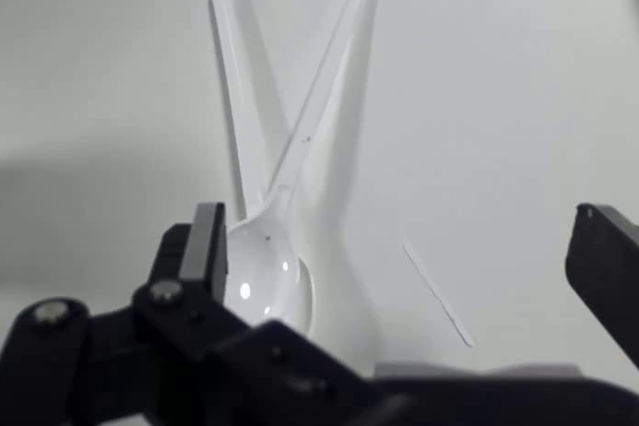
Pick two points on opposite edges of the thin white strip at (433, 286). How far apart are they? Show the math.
Real size ≈ 4.9 cm
Edge pixels: (403, 241), (472, 346)
Apparent size = sqrt((472 - 403)^2 + (346 - 241)^2) = 126 px
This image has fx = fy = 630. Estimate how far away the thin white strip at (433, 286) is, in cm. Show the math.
Distance = focal length * real size / apparent size = 630 * 4.9 / 126 = 24.5 cm
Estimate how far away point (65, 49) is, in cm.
29.9
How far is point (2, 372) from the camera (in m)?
0.092
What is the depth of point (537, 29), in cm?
24.6
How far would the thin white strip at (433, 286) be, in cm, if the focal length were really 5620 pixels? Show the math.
Distance = focal length * real size / apparent size = 5620 * 4.9 / 126 = 218.6 cm
